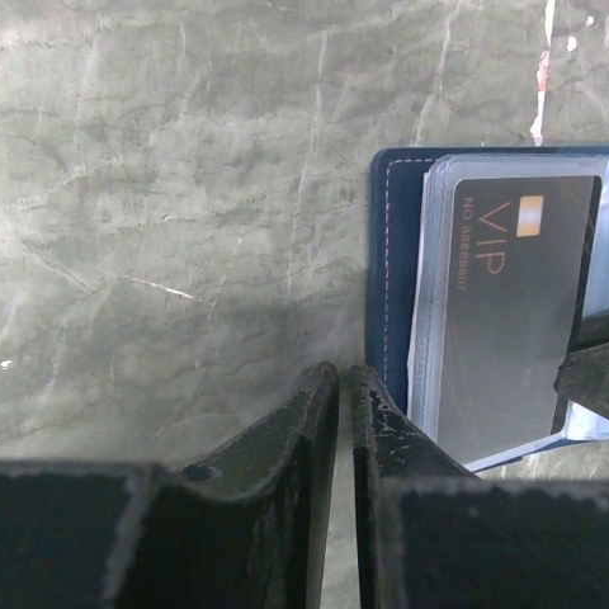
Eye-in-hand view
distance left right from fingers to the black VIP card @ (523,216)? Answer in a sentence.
Taken left-right from the claw, the black VIP card is located 4.9cm to the right.
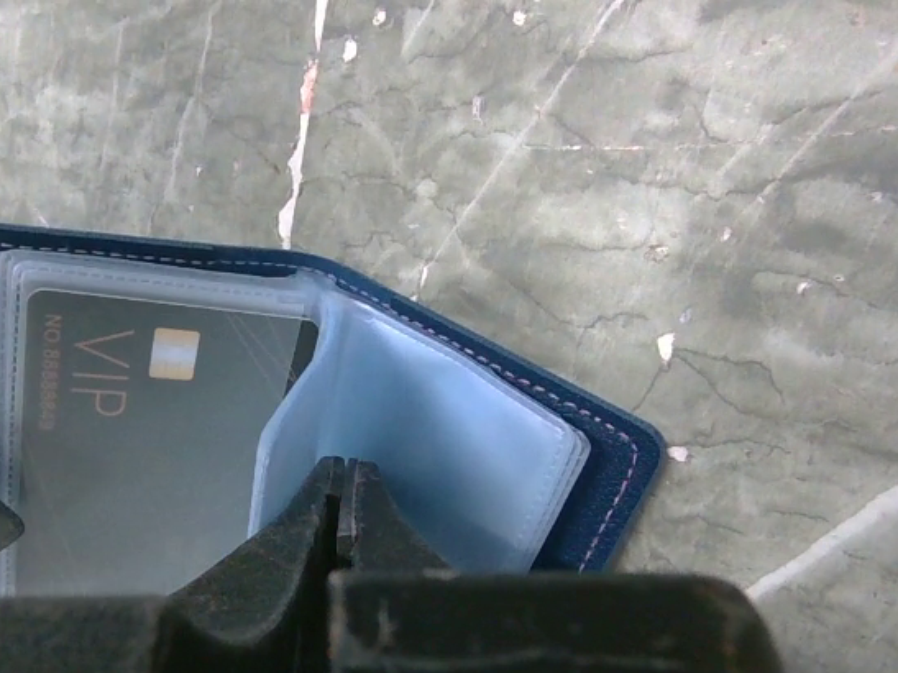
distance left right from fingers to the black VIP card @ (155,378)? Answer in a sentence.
Taken left-right from the claw, the black VIP card is located 3.9cm to the left.
